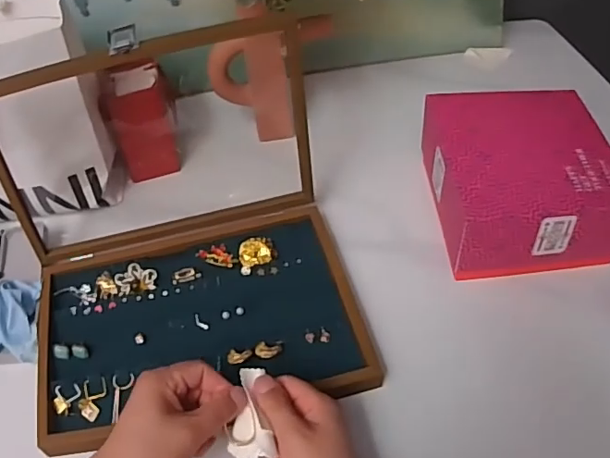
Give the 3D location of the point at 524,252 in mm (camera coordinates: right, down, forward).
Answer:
(251, 29, 615)

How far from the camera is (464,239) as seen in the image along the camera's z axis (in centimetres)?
59.9

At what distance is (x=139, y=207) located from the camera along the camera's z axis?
0.763 meters

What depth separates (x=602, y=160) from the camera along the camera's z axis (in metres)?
0.616

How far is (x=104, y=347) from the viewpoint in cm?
58.7

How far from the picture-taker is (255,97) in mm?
815

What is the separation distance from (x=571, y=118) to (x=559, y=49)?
1.303 ft

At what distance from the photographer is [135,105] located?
2.520ft

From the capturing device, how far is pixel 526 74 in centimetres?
90.0

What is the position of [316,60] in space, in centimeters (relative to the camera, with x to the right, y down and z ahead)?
(2.2, -29.6, 97.2)

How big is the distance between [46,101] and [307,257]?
0.362 meters

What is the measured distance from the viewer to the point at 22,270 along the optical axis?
665 mm

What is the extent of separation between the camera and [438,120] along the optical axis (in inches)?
27.50

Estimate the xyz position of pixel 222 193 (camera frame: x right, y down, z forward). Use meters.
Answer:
(-0.113, -0.048, 0.774)

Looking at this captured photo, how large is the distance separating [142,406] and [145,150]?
46.9cm
